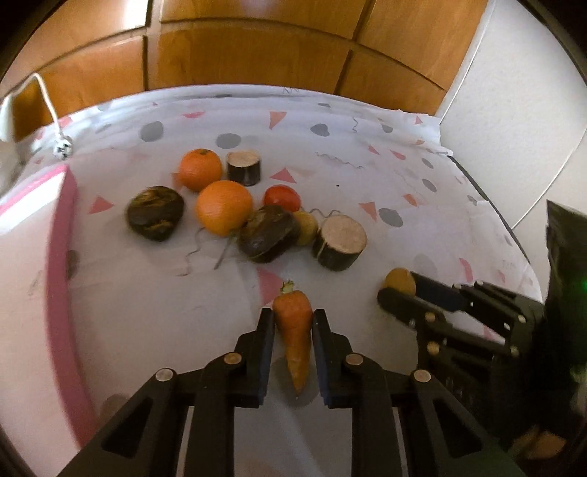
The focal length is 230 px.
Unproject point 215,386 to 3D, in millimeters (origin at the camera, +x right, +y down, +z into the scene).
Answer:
(-25, 43, 61)

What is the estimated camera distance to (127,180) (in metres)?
0.167

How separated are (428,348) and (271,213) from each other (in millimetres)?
121

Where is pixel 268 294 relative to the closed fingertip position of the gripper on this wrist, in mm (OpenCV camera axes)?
(-15, -10, 12)

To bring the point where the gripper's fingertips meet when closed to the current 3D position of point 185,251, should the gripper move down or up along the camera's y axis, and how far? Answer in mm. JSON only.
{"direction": "up", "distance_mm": 37}

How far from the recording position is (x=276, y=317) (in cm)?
11.9

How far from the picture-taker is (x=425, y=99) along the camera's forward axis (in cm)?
44.7

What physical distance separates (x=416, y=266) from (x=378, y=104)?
18.65 inches

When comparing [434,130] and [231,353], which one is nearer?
[231,353]

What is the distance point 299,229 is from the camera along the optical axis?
0.146 metres

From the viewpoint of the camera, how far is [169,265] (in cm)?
13.5

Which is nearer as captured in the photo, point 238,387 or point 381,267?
point 238,387

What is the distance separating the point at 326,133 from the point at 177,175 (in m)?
0.220

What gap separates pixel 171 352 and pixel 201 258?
6.6 centimetres

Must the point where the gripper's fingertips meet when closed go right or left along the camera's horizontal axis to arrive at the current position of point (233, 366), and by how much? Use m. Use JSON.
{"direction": "left", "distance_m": 0.021}

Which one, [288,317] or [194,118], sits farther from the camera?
[194,118]

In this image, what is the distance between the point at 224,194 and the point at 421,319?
15.0cm

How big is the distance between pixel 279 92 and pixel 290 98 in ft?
0.078

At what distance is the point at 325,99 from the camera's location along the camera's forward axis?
376mm

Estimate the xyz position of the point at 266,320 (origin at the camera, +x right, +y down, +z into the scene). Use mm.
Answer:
(-12, 32, 107)

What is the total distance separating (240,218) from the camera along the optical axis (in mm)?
148

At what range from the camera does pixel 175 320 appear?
0.116 metres

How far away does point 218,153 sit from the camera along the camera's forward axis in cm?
21.8

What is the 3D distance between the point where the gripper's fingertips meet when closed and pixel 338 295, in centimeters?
4.1

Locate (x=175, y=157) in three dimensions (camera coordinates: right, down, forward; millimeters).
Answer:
(-122, -104, 199)

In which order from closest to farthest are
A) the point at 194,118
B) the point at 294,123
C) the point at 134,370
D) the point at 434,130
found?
the point at 134,370 < the point at 194,118 < the point at 294,123 < the point at 434,130

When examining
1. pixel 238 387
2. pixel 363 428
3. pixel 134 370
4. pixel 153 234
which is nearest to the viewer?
pixel 363 428
